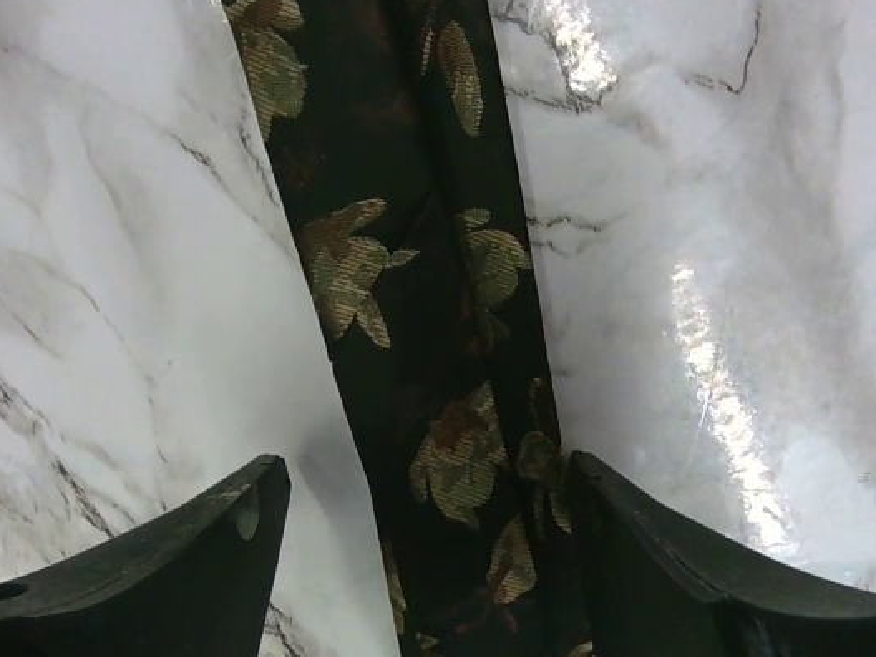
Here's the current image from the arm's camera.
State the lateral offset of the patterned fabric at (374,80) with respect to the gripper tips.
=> left: 0.3 inches
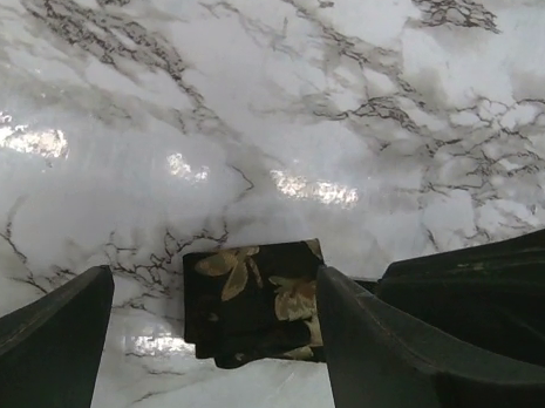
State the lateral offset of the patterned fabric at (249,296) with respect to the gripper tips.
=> right: 0.6 inches
